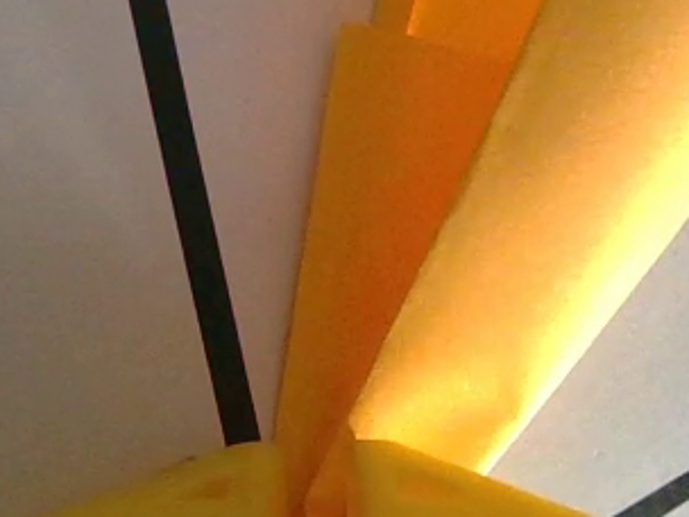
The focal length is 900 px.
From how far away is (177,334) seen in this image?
0.297ft

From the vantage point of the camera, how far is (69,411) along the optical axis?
0.09 m

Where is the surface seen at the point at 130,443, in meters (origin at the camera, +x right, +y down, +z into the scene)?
(-0.021, 0.018, 0.089)

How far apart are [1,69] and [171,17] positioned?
18 millimetres

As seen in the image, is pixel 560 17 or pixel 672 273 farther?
pixel 672 273

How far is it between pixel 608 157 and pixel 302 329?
36 millimetres

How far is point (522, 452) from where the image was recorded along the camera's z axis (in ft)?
0.38

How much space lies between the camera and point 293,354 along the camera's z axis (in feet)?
0.32

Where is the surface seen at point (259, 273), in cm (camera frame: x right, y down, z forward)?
(-0.9, 0.1, 9.5)

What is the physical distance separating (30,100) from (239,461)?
0.04m

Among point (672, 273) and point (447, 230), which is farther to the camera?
point (672, 273)

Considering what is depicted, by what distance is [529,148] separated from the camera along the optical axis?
88 millimetres

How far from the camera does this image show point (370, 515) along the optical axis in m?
0.08

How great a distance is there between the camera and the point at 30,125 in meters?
0.08

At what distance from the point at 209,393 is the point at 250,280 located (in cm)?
1.2

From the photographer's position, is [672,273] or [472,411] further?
[672,273]

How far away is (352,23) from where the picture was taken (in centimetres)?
9.9

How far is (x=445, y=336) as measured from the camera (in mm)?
96

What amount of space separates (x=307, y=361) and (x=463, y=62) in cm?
3.7

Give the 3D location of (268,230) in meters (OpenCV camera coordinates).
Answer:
(-0.008, -0.003, 0.095)

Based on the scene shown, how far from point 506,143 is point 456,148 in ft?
0.04
